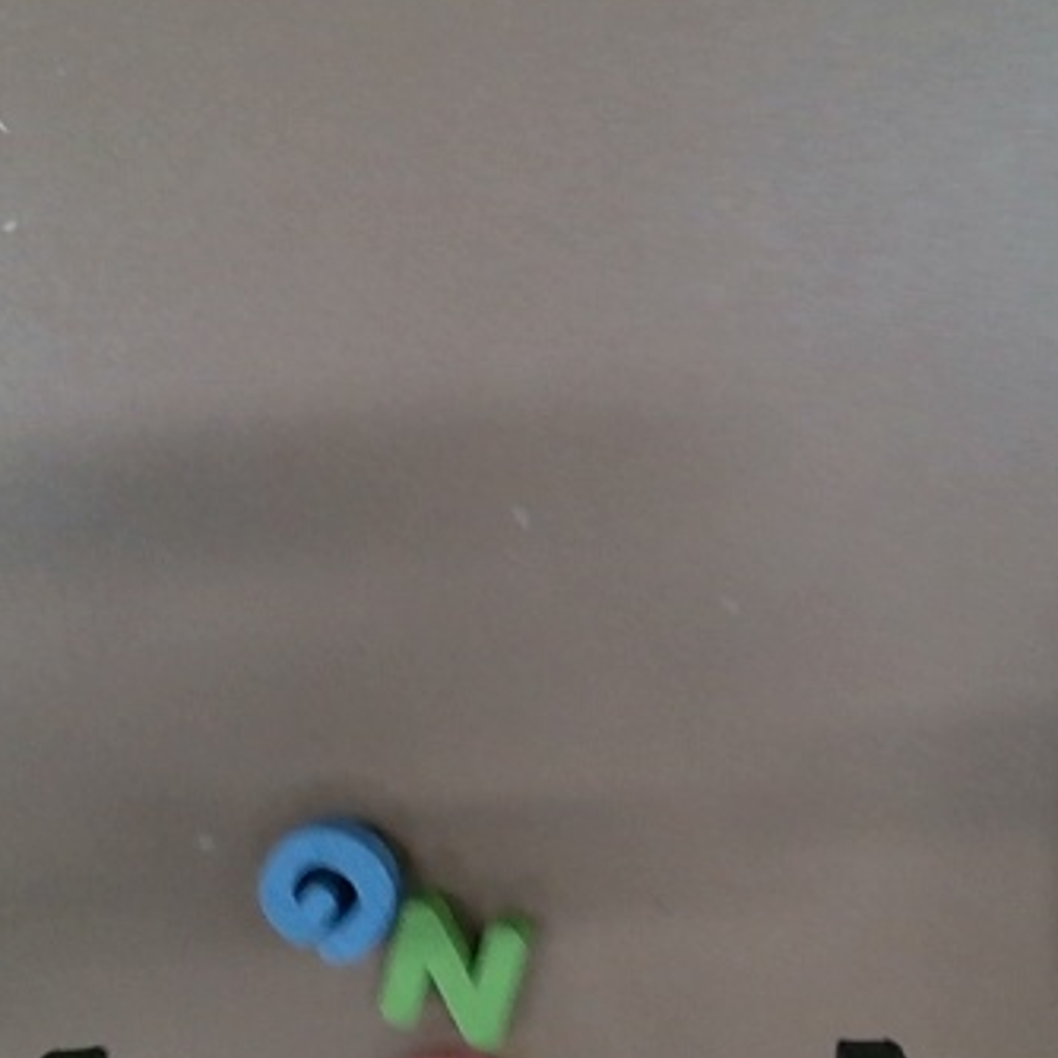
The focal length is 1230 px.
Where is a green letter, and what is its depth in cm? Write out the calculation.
Position in the image: (432, 955)
Edges: (390, 953), (518, 990)
Size in the image = √((518 − 390)² + (990 − 953)²) = 133 px
Actual size ≈ 3.1 cm
Depth = focal length × actual size / size in the image = 1230 × 3.1 / 133 = 28.7 cm
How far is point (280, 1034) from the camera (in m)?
0.300
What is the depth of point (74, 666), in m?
0.283
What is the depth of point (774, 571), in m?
0.265
